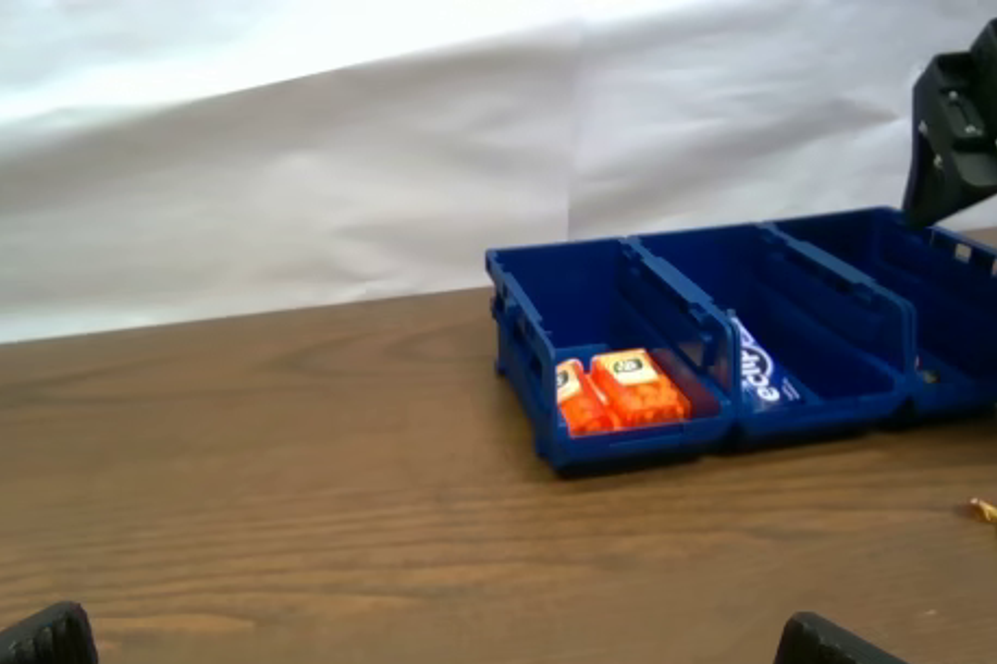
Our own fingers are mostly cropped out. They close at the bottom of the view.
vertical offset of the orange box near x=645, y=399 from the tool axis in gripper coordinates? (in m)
0.107 m down
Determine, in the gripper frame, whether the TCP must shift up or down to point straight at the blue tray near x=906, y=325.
down
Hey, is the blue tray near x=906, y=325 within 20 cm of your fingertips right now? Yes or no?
no
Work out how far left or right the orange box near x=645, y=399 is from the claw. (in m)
0.108 m to the right
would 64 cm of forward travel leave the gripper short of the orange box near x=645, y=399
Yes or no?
no
